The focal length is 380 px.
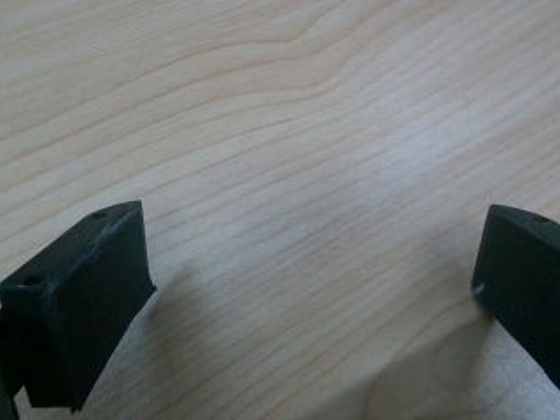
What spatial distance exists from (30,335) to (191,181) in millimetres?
65

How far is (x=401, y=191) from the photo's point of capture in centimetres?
11.2

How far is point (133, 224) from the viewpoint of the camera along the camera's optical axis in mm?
83

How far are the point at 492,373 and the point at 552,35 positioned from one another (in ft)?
0.399

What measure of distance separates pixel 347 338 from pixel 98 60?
0.443 feet

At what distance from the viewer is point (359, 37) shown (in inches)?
5.59

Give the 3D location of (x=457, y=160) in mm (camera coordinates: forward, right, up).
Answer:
(115, 54, 15)

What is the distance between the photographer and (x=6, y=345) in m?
0.061

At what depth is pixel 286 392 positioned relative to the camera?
3.54 inches

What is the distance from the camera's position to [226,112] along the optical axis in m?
0.129

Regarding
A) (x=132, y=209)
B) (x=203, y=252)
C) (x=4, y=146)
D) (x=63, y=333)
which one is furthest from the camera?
(x=4, y=146)

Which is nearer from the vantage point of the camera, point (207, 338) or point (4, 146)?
point (207, 338)

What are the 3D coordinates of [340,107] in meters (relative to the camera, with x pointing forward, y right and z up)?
(0.127, 0.020, 0.034)

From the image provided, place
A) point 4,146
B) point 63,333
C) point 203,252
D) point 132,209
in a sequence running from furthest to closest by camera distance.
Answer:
point 4,146, point 203,252, point 132,209, point 63,333

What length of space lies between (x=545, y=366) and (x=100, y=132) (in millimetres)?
138

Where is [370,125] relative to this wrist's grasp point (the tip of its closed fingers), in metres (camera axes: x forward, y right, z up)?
(0.011, 0.020, 0.034)

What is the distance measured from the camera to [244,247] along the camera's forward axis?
0.107 metres

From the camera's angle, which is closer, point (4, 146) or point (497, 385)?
point (497, 385)

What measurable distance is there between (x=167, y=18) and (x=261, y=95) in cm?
5.9

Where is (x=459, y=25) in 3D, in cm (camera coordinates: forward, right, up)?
(14.1, 6.7, 6.9)

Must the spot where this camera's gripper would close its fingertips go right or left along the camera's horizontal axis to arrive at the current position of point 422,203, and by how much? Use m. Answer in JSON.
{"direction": "right", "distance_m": 0.032}

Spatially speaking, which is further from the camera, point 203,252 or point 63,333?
point 203,252

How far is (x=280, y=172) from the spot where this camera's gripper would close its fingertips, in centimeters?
2.1

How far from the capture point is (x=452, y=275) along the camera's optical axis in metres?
0.100

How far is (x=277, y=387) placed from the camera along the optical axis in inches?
3.56

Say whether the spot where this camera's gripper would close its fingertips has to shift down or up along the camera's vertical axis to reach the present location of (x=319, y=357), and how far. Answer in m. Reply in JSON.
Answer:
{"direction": "down", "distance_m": 0.030}
